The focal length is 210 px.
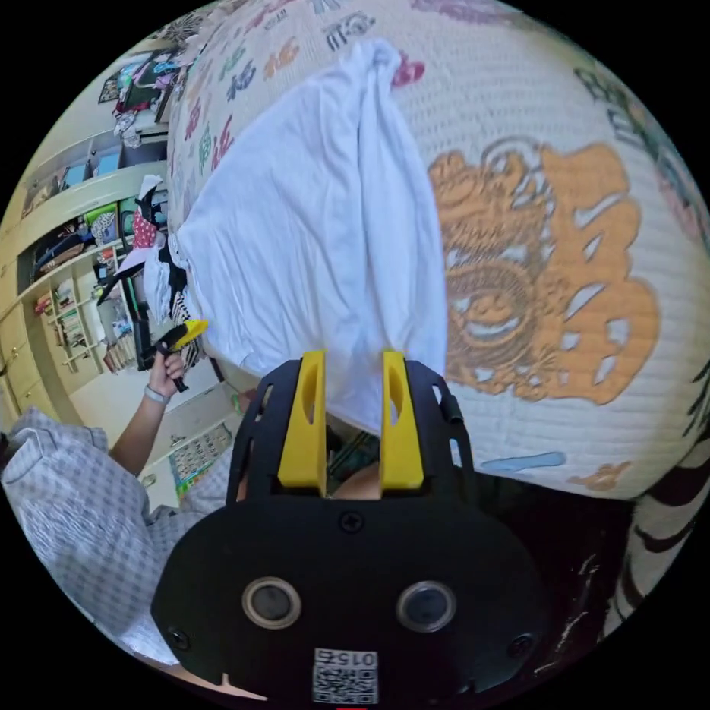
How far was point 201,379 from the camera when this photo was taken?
2355mm

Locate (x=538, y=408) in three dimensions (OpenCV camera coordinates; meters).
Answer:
(0.116, 0.033, 0.102)

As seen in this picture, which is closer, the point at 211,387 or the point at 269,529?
the point at 269,529

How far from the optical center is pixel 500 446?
129mm

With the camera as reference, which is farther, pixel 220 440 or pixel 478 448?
pixel 220 440

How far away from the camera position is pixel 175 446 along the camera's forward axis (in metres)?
1.47

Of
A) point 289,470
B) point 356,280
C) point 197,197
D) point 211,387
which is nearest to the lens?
point 289,470

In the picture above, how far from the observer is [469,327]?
0.12 m

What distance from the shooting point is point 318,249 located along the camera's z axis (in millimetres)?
156

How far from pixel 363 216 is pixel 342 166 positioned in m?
0.04

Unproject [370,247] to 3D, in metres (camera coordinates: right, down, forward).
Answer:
(0.010, -0.070, 0.129)

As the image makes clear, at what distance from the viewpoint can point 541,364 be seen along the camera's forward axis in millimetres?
95

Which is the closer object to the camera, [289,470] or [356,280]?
[289,470]

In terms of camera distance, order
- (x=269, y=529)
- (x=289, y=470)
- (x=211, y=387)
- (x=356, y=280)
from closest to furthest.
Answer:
1. (x=269, y=529)
2. (x=289, y=470)
3. (x=356, y=280)
4. (x=211, y=387)

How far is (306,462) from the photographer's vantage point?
0.06m

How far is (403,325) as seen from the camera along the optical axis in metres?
0.14

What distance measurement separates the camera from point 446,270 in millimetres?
112

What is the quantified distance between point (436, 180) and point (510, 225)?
4.7 cm

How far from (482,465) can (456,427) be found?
0.12 m

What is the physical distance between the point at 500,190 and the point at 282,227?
17.8cm

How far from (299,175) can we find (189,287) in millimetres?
599

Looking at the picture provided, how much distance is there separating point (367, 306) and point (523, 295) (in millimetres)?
102

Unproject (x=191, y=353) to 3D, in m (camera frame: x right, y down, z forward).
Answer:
(-0.544, -0.007, 0.593)
